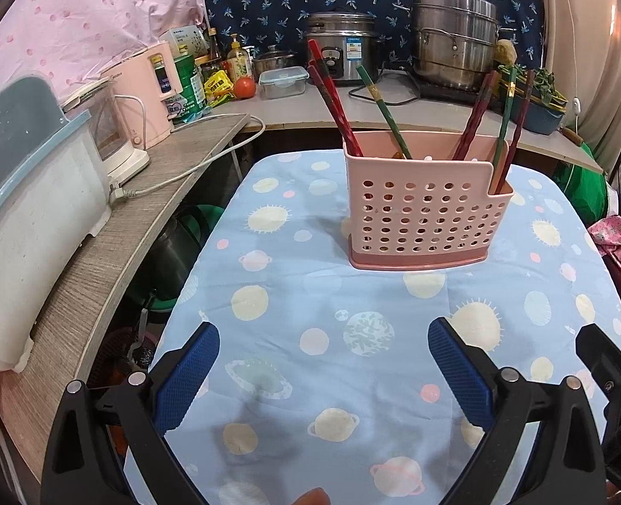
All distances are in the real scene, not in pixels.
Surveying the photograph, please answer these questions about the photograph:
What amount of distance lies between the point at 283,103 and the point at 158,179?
1.421 feet

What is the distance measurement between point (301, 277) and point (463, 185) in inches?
8.14

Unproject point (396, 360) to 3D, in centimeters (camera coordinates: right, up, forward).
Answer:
(8.4, -10.7, 23.2)

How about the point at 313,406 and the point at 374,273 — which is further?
the point at 374,273

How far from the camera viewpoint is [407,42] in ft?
2.53

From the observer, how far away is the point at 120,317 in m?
0.49

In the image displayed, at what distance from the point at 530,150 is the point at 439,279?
52.8 cm

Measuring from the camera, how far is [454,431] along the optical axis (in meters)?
0.17

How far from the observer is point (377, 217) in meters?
0.25

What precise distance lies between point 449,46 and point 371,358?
77.1cm

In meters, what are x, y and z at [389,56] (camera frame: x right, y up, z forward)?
(0.324, 0.827, 0.844)

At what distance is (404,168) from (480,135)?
4.90 inches

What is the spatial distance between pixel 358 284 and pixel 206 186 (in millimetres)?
548

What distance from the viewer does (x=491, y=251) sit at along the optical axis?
0.29 metres

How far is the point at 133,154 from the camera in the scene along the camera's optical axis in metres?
0.44

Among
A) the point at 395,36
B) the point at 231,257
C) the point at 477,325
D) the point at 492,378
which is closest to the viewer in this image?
the point at 492,378

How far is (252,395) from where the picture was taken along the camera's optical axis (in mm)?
227

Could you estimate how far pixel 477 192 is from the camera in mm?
211

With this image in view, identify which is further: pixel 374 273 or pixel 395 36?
pixel 395 36

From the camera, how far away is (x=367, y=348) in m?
0.25

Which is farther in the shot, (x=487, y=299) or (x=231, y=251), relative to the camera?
(x=231, y=251)

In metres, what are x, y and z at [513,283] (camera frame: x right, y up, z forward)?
(0.254, -0.041, 0.256)

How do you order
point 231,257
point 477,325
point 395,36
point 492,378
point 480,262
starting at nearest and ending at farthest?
point 492,378, point 477,325, point 480,262, point 231,257, point 395,36
